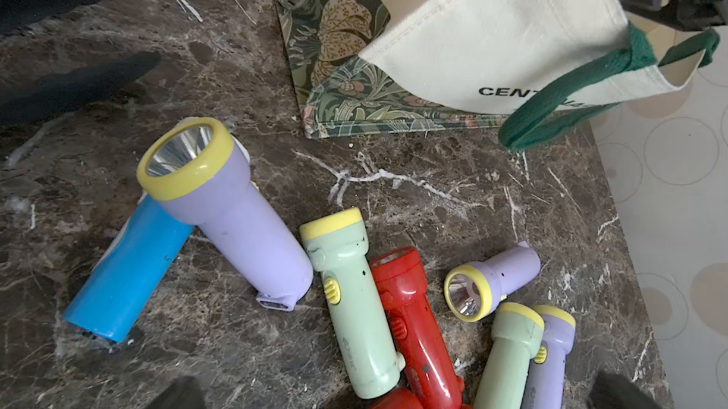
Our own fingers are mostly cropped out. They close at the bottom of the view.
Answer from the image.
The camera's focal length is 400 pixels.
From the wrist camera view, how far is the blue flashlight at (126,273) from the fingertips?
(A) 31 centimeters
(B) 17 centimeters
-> B
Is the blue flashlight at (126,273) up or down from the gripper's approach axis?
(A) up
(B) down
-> B
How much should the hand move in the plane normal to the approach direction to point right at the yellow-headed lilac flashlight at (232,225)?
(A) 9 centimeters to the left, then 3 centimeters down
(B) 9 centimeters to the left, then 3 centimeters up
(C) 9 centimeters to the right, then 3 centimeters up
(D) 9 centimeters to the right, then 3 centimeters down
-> A
